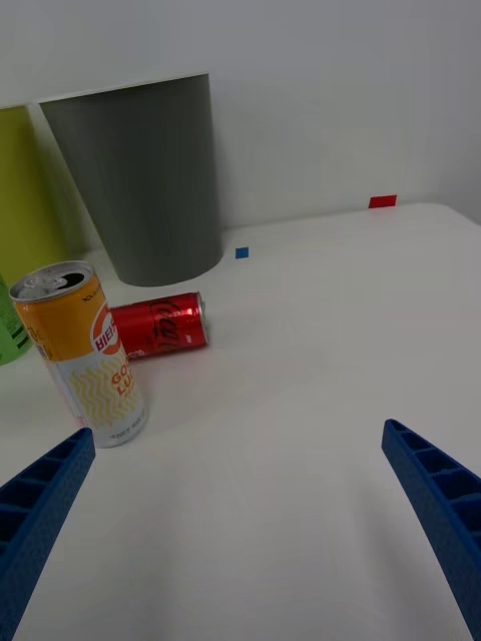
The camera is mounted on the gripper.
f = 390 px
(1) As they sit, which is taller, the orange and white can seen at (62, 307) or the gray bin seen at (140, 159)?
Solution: the gray bin
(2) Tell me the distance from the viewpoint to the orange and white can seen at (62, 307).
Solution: about 23.1 cm
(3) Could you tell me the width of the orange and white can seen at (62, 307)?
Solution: about 4.8 cm
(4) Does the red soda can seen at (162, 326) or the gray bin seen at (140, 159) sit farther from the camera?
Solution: the gray bin
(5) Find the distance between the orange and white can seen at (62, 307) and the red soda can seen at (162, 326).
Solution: about 13.4 cm
